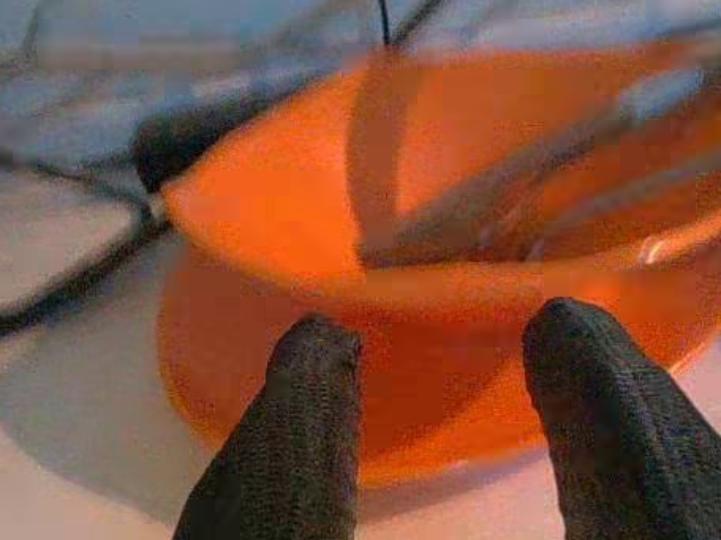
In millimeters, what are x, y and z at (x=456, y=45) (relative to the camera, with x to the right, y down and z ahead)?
(59, -138, 393)

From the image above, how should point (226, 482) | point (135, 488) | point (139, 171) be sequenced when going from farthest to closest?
point (139, 171), point (135, 488), point (226, 482)

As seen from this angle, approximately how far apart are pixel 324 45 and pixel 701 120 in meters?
0.235

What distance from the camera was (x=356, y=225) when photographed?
26.4cm

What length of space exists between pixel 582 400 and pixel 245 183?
174 millimetres

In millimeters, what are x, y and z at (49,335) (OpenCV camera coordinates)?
(-131, 28, 274)

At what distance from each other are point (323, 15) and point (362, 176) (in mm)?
147

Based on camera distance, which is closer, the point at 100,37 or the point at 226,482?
the point at 226,482

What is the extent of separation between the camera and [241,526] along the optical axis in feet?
0.196

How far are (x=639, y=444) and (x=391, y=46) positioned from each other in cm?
34.5

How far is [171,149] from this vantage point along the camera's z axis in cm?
35.6

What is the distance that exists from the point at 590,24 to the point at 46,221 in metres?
0.341

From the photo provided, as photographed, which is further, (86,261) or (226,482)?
(86,261)

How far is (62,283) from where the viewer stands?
0.952 ft

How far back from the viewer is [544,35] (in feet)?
1.285

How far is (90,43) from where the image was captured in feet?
1.239

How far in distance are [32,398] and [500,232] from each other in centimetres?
18.7

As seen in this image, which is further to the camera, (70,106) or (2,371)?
(70,106)

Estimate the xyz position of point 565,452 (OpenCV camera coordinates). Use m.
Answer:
(0.027, 0.024, 0.082)

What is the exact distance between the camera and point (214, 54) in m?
0.382

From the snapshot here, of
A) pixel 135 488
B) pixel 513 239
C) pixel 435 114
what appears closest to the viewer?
pixel 135 488

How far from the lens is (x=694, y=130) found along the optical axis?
0.670 feet

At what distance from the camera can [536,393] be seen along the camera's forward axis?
96 mm
